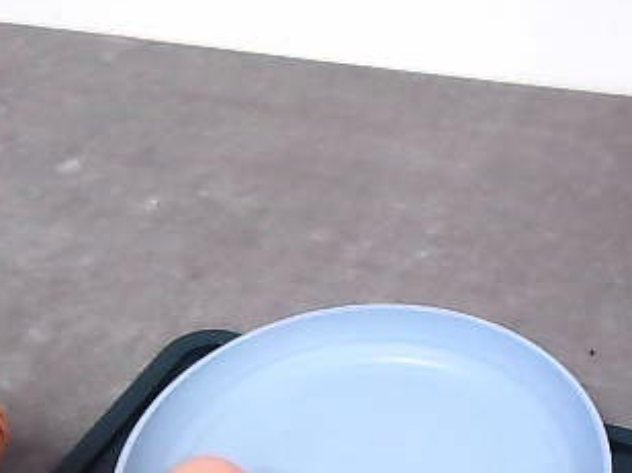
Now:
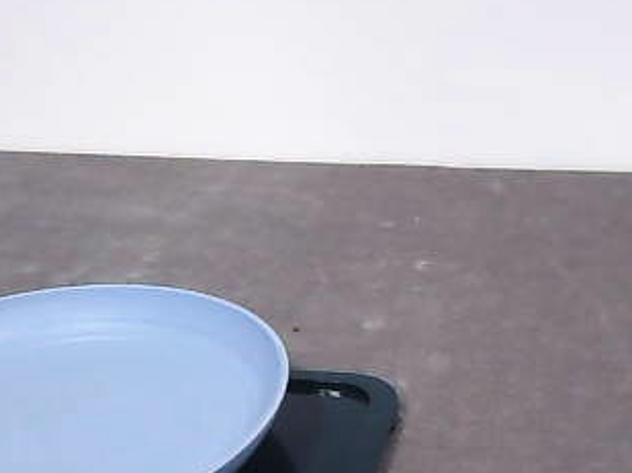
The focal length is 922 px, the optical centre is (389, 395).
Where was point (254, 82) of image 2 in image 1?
[546, 2]
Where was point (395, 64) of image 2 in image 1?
out of view
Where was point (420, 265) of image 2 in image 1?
out of view
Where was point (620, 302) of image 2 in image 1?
out of view
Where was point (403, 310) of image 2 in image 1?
out of view
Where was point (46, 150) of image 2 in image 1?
[316, 57]
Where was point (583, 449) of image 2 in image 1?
out of view
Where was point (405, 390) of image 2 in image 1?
out of view
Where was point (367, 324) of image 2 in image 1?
out of view
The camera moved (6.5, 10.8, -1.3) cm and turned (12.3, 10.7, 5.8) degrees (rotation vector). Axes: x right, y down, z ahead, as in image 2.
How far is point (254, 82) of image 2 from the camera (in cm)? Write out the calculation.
In image 1: (546, 2)
Lens distortion: small
Corrected for the turn = (546, 2) rotated by (-12.3, -10.7, -5.8) degrees = (340, 218)
Disparity in y = 218 - 82 = 136 px
Pixels from centre = 218 - 395 = -177 px
Depth = (focal length * move down - pixels from centre * move ahead) / disparity = (922 * 10.8 - (-177) * (-1.3)) / 136 = (9957.6 - 230.1) / 136 = 9727.5 / 136 = 71.5 cm
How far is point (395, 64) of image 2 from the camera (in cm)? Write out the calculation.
In image 1: out of view, so can't triangulate
Depth by eye: about 68.9 cm
